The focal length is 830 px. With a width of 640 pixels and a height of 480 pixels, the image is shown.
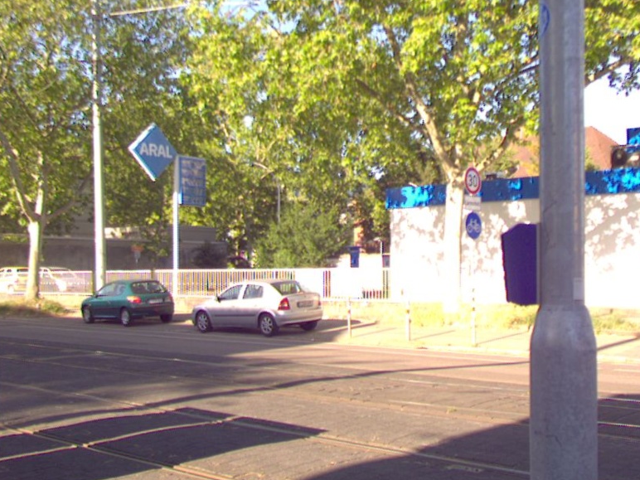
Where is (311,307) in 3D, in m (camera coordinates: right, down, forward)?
(-0.21, 1.70, 21.51)

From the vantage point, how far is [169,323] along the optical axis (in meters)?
26.8

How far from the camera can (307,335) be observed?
2189cm

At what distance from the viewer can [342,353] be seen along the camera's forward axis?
16.0 m

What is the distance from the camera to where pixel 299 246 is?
32394 millimetres

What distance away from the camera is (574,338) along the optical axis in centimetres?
1790

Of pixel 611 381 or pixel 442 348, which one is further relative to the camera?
pixel 442 348

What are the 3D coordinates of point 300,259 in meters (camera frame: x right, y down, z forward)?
(-0.77, 0.77, 32.90)

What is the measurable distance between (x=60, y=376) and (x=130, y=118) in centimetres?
2198

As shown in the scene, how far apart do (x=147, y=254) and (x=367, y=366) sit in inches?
1624

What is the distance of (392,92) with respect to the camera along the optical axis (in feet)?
76.8

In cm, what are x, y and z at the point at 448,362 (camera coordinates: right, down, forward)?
(218, 202, 1389)

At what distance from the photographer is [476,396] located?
29.4ft

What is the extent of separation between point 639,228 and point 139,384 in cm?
1699

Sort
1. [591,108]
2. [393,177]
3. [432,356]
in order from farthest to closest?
[393,177] > [432,356] > [591,108]

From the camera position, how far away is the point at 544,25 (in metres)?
1.86

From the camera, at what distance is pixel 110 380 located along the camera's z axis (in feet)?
35.0

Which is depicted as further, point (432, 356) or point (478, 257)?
point (478, 257)

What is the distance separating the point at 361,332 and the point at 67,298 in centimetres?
1902

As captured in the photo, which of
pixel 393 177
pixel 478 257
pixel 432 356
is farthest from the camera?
pixel 393 177

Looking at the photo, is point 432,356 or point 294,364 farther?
point 432,356

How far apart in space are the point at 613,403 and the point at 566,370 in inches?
170

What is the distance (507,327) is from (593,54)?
18372 millimetres
